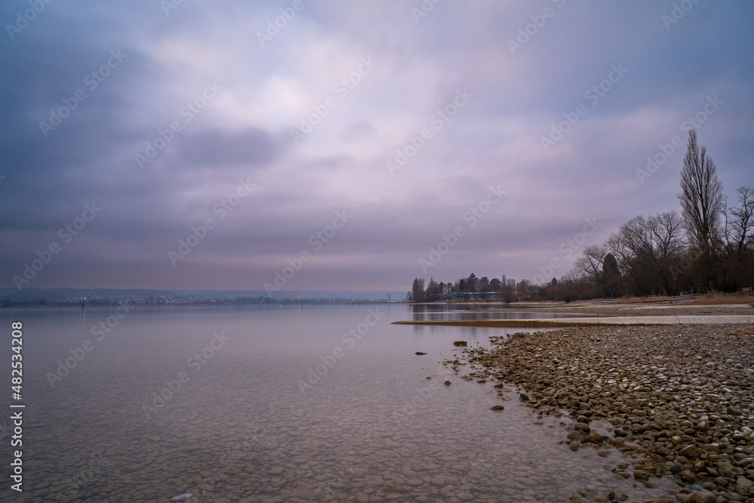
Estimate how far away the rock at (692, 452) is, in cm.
584.4
